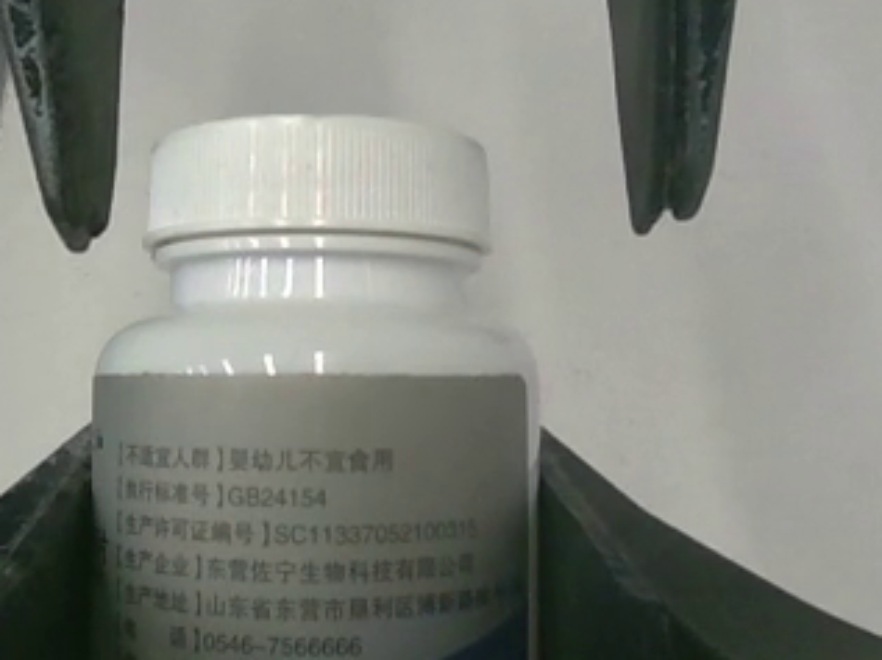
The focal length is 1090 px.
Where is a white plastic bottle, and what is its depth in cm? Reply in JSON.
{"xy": [315, 483], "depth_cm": 9.9}
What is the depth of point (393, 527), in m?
0.100
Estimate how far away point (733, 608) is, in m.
0.087
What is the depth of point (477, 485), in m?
0.105
